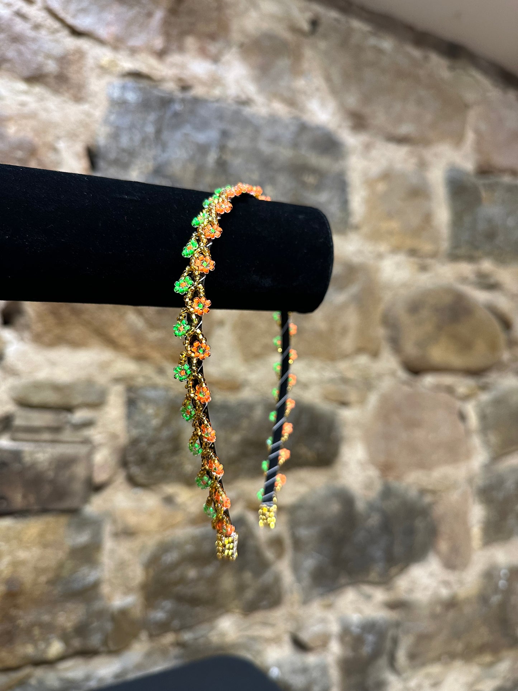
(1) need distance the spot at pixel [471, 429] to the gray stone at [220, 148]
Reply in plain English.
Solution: Straight-line distance, the spot at pixel [471, 429] to the gray stone at [220, 148]: 521 mm.
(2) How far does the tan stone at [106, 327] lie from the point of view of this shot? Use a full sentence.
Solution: The range from the camera to the tan stone at [106, 327] is 836 mm.
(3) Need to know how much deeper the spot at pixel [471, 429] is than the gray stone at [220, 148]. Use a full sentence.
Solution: Along the optical axis, the spot at pixel [471, 429] is offset behind the gray stone at [220, 148] by 186 mm.
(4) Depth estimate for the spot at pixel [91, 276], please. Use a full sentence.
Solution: From the look of it, the spot at pixel [91, 276] is 552 mm from the camera.
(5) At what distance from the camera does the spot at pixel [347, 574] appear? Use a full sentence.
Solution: From the viewpoint of this photo, the spot at pixel [347, 574] is 981 mm away.
